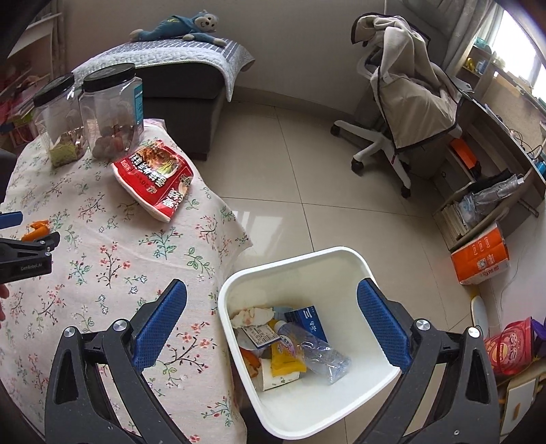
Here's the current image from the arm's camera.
* **front-most of pixel [153, 316], pixel [345, 136]:** Pixel [153, 316]
* **camera-to-bin at [345, 269] distance:** 31.5 centimeters
* **est. distance the bin at [345, 269] to pixel [400, 149]:** 63.4 centimeters
* **lens-to-pixel [265, 155] distance:** 80.8 centimeters
* **pixel [400, 149] range from camera:** 67.3 centimeters
* **range to pixel [387, 264]:** 66.9 centimeters
* **pixel [356, 177] camera range:** 90.4 centimeters
